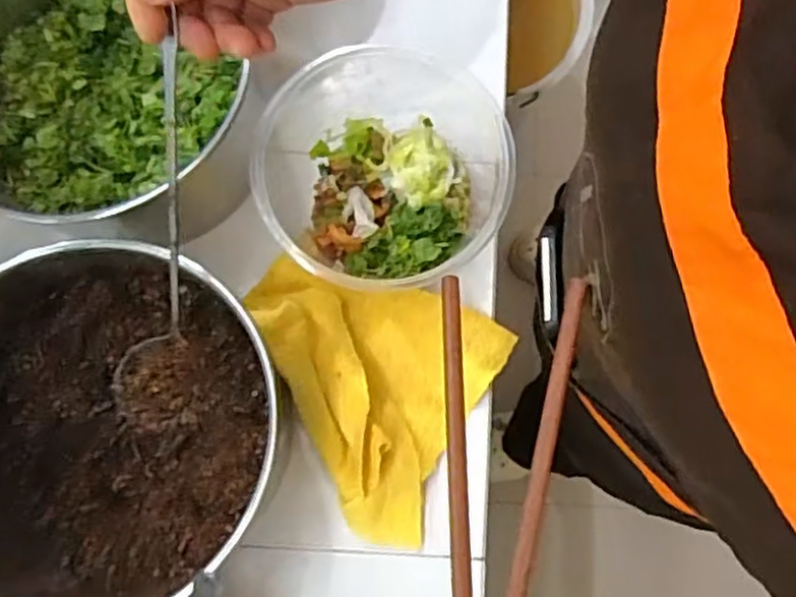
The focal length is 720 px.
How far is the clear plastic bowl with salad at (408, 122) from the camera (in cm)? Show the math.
Edge pixels: (251, 167), (515, 167)
Physical span ≈ 20.7 cm
Span in pixels = 515 − 251 = 264 px
Distance from the camera = focal length × physical span ÷ span in pixels = 720 × 20.7 ÷ 264 = 56.5 cm
